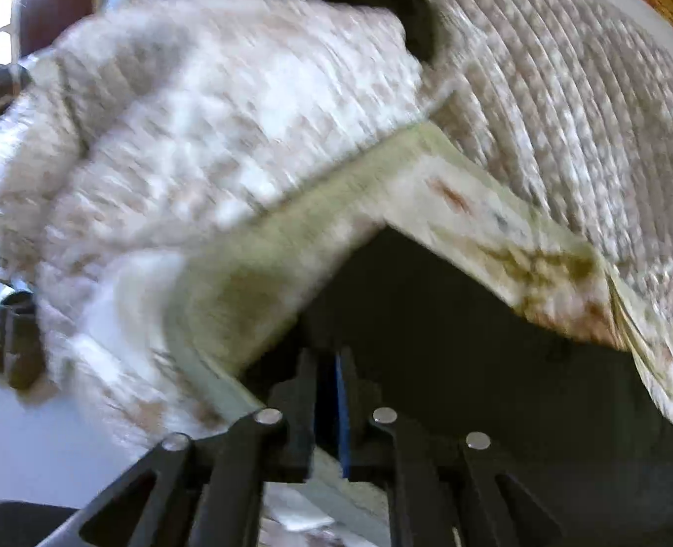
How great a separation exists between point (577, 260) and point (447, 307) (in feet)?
1.008

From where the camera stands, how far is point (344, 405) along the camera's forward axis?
85mm

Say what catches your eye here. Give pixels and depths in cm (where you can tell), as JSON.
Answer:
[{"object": "pants", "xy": [474, 357], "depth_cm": 17.9}, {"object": "quilt", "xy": [573, 100]}]

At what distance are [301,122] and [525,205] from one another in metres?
0.376

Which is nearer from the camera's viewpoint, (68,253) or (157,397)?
(157,397)

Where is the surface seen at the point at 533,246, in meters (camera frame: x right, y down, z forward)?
(0.243, -0.033, 0.316)

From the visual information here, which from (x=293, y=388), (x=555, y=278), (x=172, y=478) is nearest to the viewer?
(x=172, y=478)

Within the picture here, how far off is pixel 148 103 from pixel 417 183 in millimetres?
257

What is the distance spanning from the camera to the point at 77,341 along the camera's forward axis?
4.87 inches

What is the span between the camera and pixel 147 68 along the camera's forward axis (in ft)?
0.479

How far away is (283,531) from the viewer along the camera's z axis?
9.7 centimetres

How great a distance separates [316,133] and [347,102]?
0.181ft

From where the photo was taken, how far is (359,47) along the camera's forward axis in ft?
0.807

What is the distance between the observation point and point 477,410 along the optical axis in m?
0.153

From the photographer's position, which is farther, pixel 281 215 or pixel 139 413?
pixel 281 215

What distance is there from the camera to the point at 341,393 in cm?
9.0

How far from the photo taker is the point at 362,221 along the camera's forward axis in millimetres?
230

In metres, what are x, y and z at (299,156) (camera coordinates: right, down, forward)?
(-0.028, -0.092, 0.226)
